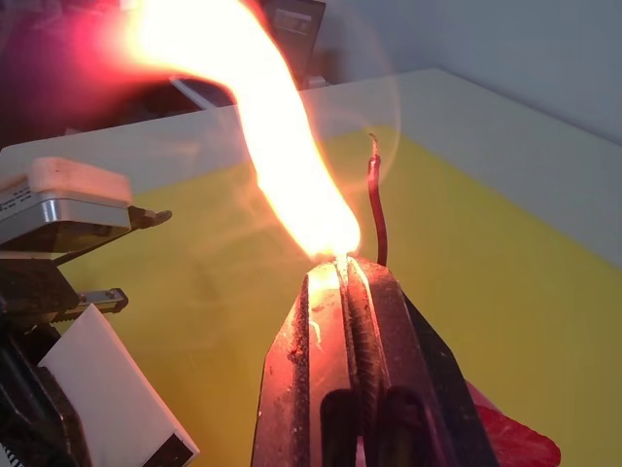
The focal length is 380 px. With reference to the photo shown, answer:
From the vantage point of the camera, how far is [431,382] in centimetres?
6.1

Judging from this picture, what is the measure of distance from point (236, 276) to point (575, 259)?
0.980 ft

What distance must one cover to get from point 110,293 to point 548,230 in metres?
0.379

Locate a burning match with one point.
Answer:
(334, 260)

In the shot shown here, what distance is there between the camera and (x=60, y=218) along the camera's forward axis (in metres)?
0.135

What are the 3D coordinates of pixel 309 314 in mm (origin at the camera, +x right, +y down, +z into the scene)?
(0, 16, 74)

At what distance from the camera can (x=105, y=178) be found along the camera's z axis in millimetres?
159

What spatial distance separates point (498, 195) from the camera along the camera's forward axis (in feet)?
1.351

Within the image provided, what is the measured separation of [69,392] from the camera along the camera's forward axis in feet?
0.410

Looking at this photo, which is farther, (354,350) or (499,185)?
(499,185)

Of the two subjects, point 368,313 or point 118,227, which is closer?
point 368,313

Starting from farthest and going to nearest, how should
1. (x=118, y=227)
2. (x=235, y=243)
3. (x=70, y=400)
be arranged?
(x=235, y=243)
(x=118, y=227)
(x=70, y=400)

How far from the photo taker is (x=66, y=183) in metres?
0.140

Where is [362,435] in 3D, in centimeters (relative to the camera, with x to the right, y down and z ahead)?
(0.9, 3.5, 6.6)

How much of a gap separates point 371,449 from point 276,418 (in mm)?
19

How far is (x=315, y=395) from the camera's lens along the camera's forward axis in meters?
0.060

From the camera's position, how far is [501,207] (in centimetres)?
39.3

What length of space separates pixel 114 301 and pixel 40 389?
7.4 centimetres
